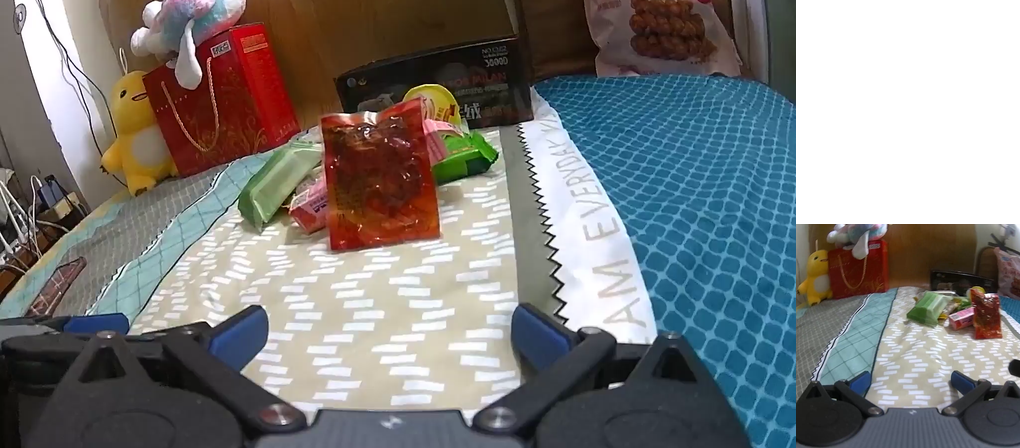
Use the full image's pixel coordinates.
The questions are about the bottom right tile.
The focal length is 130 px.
**Question:** Estimate the distance that separates the green wrapped pack at 926,308 and the red gift bag at 857,270. Reply in plain English.
**Answer:** About 0.303 m apart.

**Question:** Estimate depth: the pink box at 962,318. Reply in plain English.
**Answer:** Maybe 0.208 m.

**Question:** Compared to the green wrapped pack at 926,308, how much farther from the lens is the red gift bag at 857,270? Reply in plain English.
**Answer:** My estimate is 0.142 m.

**Question:** I'm trying to tell which is farther from the camera, the yellow plush at 817,276 or pixel 855,406. Reply in plain English.
**Answer:** The yellow plush at 817,276 is farther.

**Question:** Determine the distance from pixel 986,257 to the yellow plush at 817,276. Reply in plain English.
**Answer:** roughly 0.693 m

**Question:** Estimate how far from the lens pixel 858,251 is. Reply in plain English.
**Answer:** Looks like 0.292 m.

**Question:** From the camera's point of view, is pixel 1001,342 or pixel 843,305 farther away? Reply in plain English.
**Answer:** Pixel 843,305 is the more distant one.

